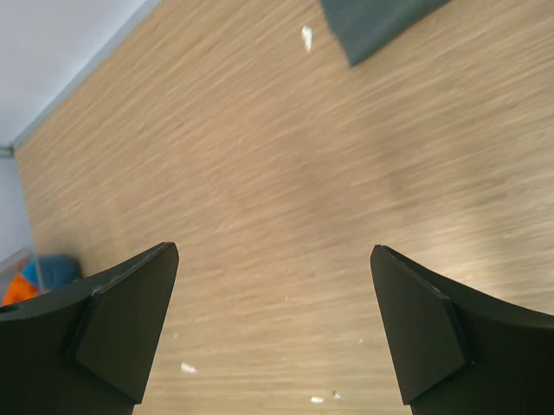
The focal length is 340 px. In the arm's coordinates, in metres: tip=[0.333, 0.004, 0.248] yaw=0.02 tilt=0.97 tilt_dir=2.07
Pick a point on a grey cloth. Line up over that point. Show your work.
Grey cloth: pixel (364, 25)
Spot straight below the gripper: (405, 216)
Error right in the image ≈ -0.036 m
Error up in the image ≈ 0.191 m
Image right, in the arm's axes = (cos(yaw), sin(yaw)) = (cos(0.02), sin(0.02)) = (1.000, 0.020)
Image up, in the arm's axes = (-sin(yaw), cos(yaw)) = (-0.020, 1.000)
Move = error right × image right + error up × image up = -0.036 × (1.000, 0.020) + 0.191 × (-0.020, 1.000) = (-0.040, 0.190) m
Target = tip + move = (0.333, 0.004) + (-0.040, 0.190) = (0.293, 0.194) m
Length of the move = √((-0.040)² + 0.190²) = 0.194 m
Lined up already (within 0.02 m)? 0.194 ≥ 0.02, so no
